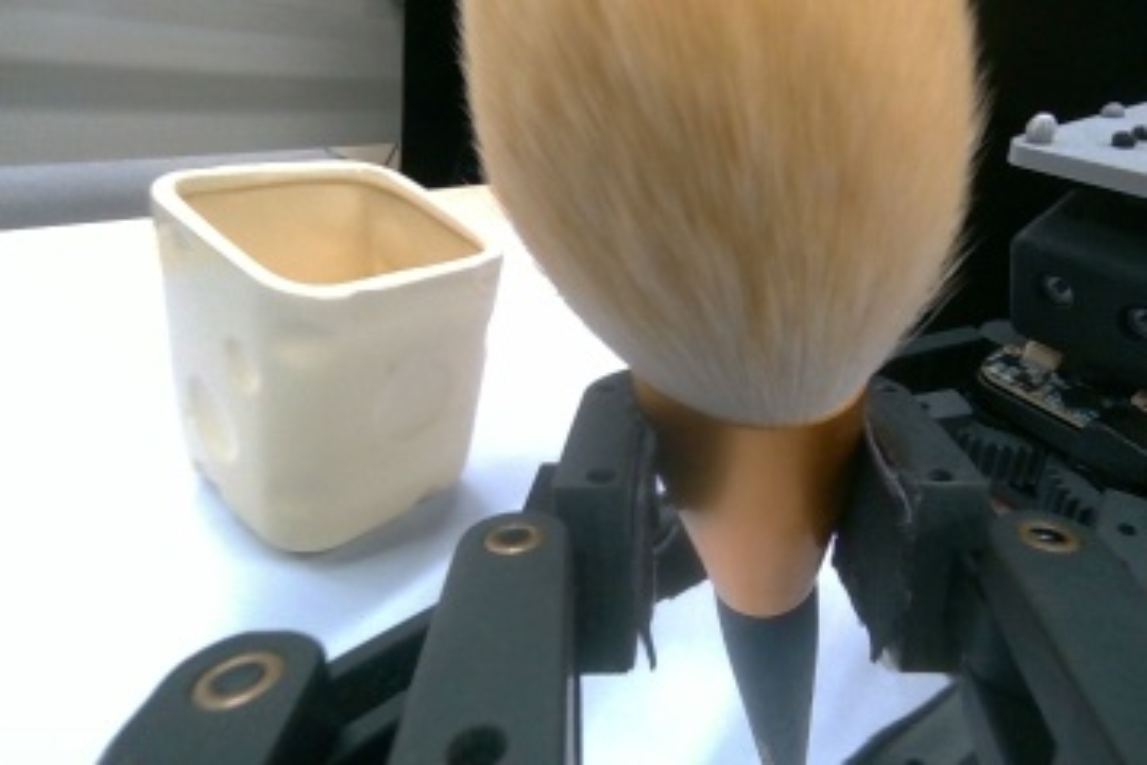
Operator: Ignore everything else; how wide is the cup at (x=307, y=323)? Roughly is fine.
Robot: Around 10 centimeters.
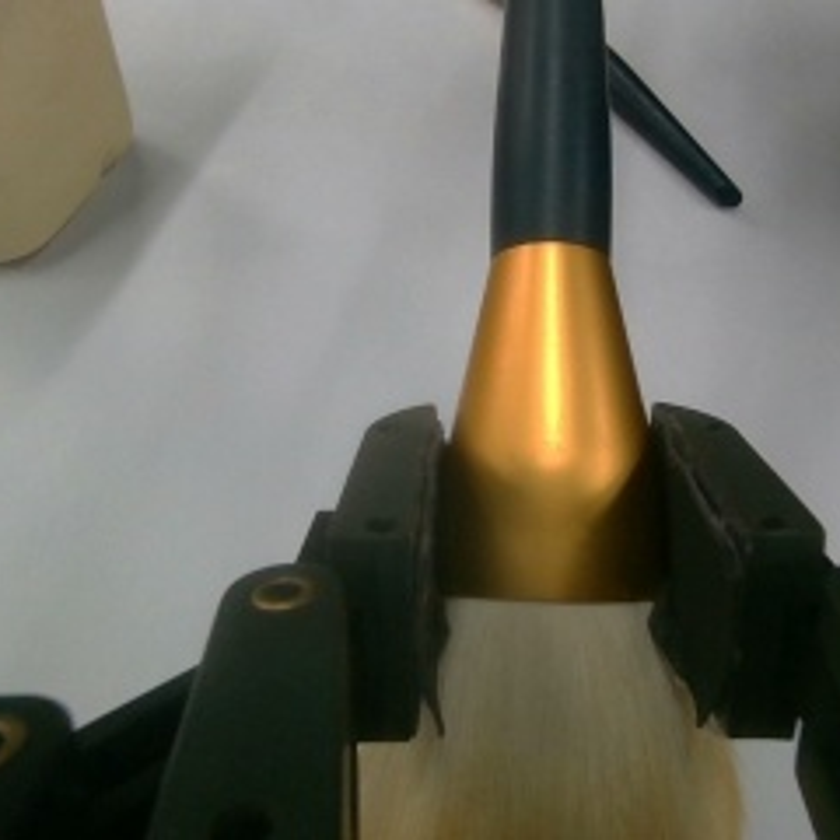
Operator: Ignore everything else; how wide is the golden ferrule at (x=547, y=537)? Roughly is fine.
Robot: Around 2 centimeters.
